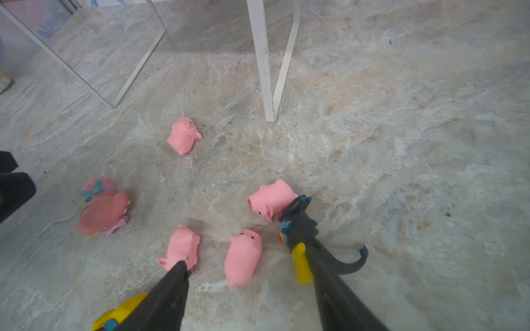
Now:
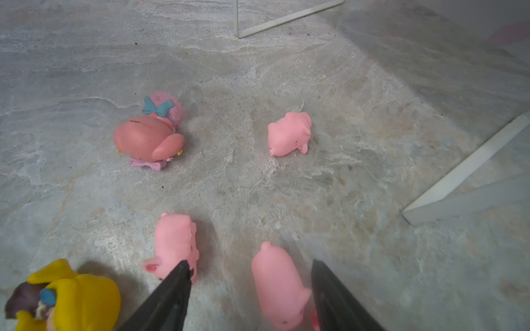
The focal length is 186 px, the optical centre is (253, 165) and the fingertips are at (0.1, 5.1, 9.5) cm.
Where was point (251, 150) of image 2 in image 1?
[172, 163]
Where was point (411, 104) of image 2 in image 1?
[240, 61]
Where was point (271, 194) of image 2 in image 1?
[199, 173]
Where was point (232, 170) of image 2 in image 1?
[169, 183]
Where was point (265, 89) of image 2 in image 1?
[155, 123]
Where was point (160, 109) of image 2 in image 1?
[96, 189]
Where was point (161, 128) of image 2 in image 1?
[105, 198]
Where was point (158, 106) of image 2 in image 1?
[93, 189]
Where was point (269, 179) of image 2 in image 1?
[193, 168]
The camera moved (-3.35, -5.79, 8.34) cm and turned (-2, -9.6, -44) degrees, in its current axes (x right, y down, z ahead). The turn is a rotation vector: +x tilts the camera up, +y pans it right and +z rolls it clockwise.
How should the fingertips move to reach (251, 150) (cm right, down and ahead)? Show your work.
Match in image 1: (172, 163)
Lens distortion: small
Without the rotation = (172, 163) rotated by (2, 9.6, 44) degrees = (229, 115)
Parallax in y = 115 - 150 = -35 px
Pixels from centre = 115 - 165 = -50 px
Depth = (focal length * move down - pixels from centre * move ahead) / parallax = (186 * (-5.79) - (-50) * 8.34) / (-35) = (-1076.94 - (-417)) / (-35) = -659.94 / (-35) = 18.9 cm
Right of the camera = (x - centre x) * depth / focal length = (251 - 253) * 18.9 / 186 = -0.2 cm
Down from the camera = (y - centre y) * depth / focal length = (150 - 165) * 18.9 / 186 = -1.5 cm
From the fingertips = (right, down, depth) - fingertips = (-0.2, -1.5, 18.9) - (0.1, 5.1, 9.5) = (-0.3, -6.6, 9.4) cm
Between the fingers? no
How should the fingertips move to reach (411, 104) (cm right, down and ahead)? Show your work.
Match in image 1: (240, 61)
Lens distortion: small, but non-square pixels can throw off triangulation
Estimated depth ~ 21.6 cm
Right of the camera ~ 18.5 cm
Down from the camera ~ -6.7 cm
From the fingertips = (right, down, depth) - fingertips = (18.5, -6.7, 21.6) - (0.1, 5.1, 9.5) = (18.4, -11.8, 12.1) cm
Between the fingers? no
